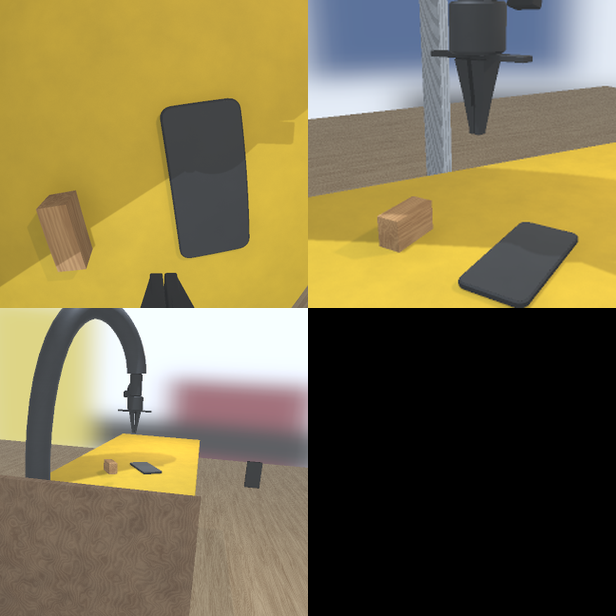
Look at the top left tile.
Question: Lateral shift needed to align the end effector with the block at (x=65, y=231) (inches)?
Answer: 3.2 in left

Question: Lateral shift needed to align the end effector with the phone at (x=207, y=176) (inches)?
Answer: 2.0 in right

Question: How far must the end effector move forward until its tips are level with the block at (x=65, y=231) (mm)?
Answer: about 101 mm

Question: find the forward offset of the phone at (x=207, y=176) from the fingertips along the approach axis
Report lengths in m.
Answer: about 0.132 m

